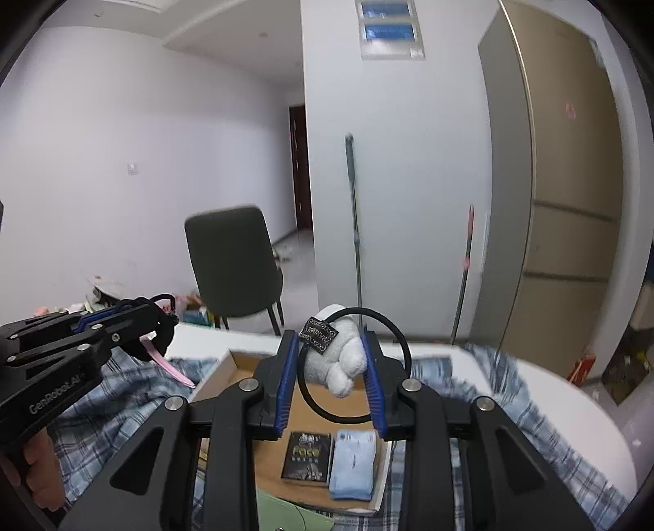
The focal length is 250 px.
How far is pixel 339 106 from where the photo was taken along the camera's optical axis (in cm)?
107.3

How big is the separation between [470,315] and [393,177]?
907 mm

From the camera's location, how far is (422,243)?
4.047 feet

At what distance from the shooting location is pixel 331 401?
0.304 m

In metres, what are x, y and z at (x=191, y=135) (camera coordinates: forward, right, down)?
(1.787, -1.221, -1.242)

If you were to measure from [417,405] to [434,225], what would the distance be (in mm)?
1260

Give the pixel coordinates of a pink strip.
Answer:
(172, 368)

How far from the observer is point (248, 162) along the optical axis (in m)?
2.755

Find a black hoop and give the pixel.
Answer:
(403,347)

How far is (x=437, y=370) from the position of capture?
0.340 metres

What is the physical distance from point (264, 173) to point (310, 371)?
3424mm

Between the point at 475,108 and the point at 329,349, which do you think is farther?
the point at 475,108

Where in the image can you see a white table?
[572,409]

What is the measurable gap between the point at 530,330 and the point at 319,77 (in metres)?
1.541

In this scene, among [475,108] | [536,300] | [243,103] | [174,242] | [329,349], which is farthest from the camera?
[243,103]

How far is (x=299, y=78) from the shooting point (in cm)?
280.4

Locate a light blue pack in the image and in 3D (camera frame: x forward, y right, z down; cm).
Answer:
(354, 464), at (19.5, 2.8, 18.9)

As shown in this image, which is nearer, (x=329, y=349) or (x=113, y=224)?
(x=329, y=349)

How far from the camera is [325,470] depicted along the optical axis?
196 mm

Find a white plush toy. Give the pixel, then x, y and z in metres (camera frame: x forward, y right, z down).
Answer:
[348, 360], at (0.104, 0.010, 0.038)

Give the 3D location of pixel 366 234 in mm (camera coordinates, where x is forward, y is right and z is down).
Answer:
(1302, 213, -202)

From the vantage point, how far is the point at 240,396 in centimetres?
7.0

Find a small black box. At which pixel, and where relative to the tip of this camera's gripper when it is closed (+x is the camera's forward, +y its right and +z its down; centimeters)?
(307, 456), offset (8.4, -2.1, 15.6)
